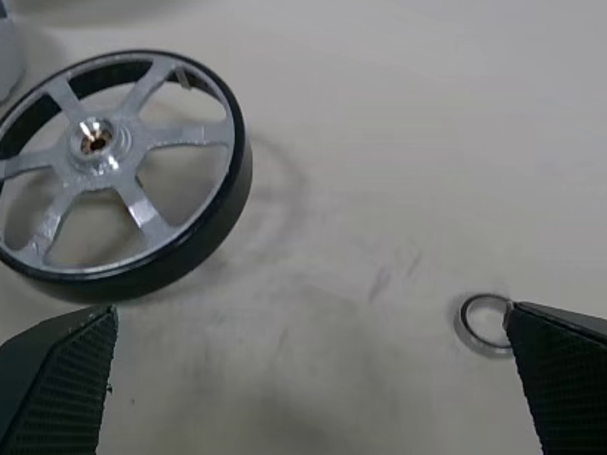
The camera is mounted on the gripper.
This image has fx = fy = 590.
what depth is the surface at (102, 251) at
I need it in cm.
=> 17.0 centimeters, roughly.
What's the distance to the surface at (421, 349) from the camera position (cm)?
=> Maybe 15.7 centimeters.
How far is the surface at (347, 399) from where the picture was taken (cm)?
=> The surface at (347, 399) sits about 14.5 centimeters away.
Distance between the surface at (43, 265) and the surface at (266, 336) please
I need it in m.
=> About 0.063 meters, straight-line.
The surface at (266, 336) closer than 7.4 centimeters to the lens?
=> No.
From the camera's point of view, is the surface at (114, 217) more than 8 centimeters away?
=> Yes.
